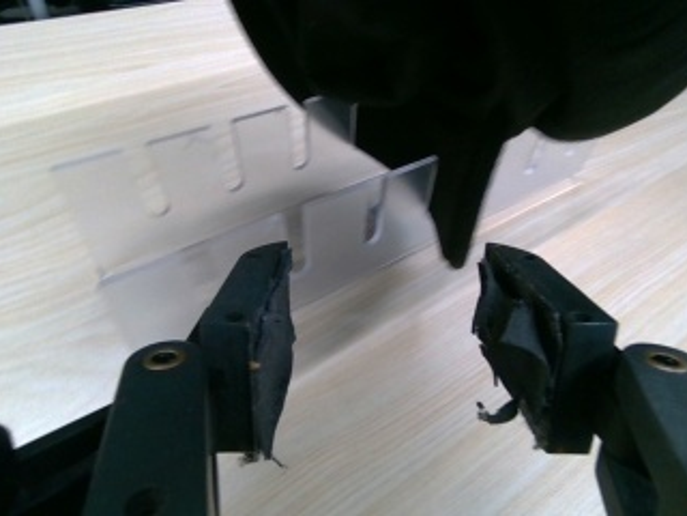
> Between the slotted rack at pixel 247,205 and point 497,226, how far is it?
Looks like 14.8 cm.
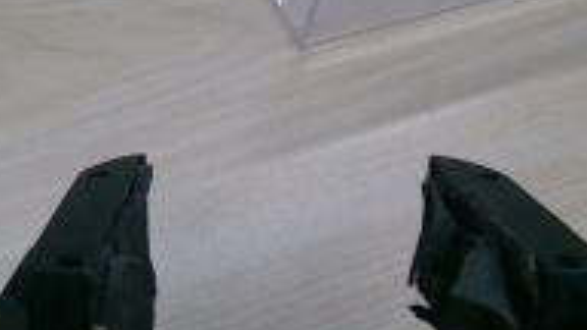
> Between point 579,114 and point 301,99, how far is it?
Looks like 8.2 cm.
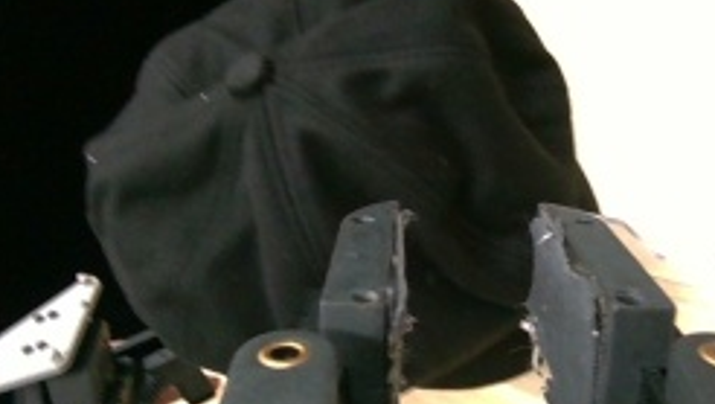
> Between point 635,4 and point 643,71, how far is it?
Looks like 6.8 cm.
